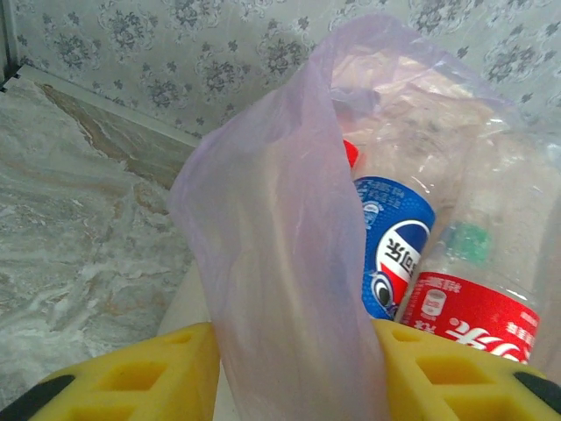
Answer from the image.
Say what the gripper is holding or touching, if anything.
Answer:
The gripper is holding a translucent lilac plastic bag.
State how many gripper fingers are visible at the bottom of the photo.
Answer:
Two
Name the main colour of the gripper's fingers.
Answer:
Yellow
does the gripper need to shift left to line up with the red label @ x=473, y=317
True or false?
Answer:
false
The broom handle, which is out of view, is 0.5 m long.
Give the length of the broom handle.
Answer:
0.5 m
